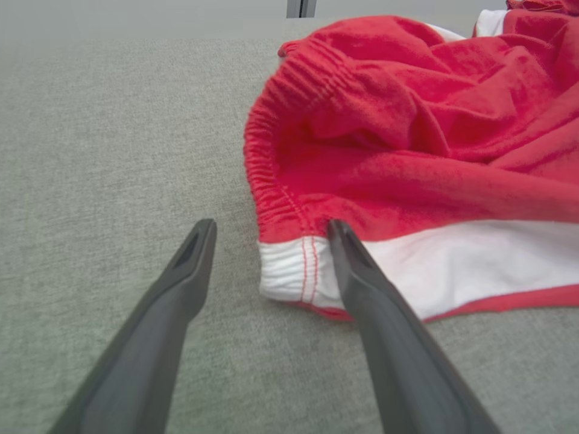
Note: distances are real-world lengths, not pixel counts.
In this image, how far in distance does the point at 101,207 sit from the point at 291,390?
11.9 cm

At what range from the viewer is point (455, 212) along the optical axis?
0.135 metres

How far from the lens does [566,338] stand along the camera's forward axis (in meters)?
0.128

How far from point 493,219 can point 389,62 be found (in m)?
0.103

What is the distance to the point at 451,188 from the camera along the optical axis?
0.409 feet

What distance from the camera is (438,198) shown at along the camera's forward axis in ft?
0.425

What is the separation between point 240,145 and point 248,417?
131 millimetres

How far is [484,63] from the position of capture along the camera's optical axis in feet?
0.592

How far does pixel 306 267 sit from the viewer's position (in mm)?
104

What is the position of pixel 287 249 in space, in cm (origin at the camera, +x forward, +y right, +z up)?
(10.4, -0.1, -1.1)

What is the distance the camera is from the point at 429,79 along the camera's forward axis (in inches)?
6.35

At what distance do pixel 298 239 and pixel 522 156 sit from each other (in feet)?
0.381

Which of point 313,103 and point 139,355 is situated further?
point 313,103

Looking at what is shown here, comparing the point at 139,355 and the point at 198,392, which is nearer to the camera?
the point at 139,355

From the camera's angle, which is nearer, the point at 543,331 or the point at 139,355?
the point at 139,355

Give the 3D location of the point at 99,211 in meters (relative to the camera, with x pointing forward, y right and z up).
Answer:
(0.139, -0.091, 0.003)

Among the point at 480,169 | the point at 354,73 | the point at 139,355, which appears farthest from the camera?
the point at 480,169

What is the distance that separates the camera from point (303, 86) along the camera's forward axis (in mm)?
101

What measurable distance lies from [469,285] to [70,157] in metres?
0.211

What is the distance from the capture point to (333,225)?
101 millimetres

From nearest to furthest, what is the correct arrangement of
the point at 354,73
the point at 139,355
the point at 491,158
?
the point at 139,355, the point at 354,73, the point at 491,158

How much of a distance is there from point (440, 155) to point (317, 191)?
0.057m

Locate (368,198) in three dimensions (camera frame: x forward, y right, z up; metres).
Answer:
(0.133, 0.035, 0.008)
